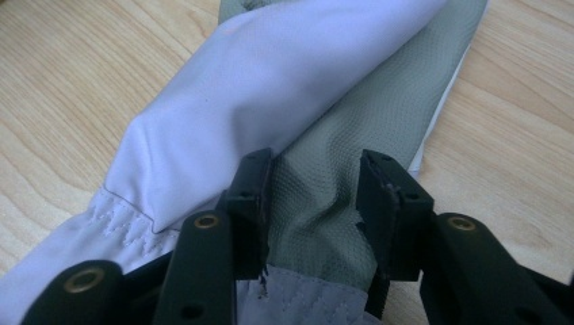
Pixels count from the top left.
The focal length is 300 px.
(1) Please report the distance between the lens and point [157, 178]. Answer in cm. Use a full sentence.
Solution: The camera sees point [157, 178] at a depth of 8.5 cm.
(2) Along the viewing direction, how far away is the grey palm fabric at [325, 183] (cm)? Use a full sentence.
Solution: Seen from the camera, the grey palm fabric at [325, 183] lies at a depth of 9.3 cm.
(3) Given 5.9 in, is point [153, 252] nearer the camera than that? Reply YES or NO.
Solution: YES
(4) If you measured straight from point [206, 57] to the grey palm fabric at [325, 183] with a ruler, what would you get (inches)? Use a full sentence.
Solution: The grey palm fabric at [325, 183] lies at a distance from point [206, 57] of about 2.1 in.
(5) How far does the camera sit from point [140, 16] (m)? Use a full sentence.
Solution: Point [140, 16] sits 0.154 m from the camera.
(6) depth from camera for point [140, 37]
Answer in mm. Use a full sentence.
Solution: Looking through the camera, point [140, 37] is about 150 mm away.
